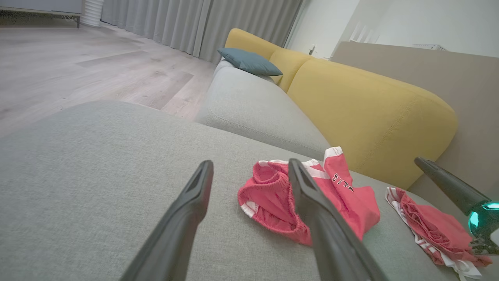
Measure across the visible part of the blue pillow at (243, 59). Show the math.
Physical span ~ 63.4 cm
Edges: (218, 49), (281, 74)
Apparent span = sqrt((281 - 218)**2 + (74 - 49)**2) = 68 px
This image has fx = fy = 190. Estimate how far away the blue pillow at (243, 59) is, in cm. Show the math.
Depth = focal length * physical span / apparent span = 190 * 63.4 / 68 = 177.1 cm
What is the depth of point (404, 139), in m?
0.642
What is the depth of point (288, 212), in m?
0.246
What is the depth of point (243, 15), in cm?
317.9
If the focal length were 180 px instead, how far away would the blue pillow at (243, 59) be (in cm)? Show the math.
Depth = focal length * physical span / apparent span = 180 * 63.4 / 68 = 167.8 cm
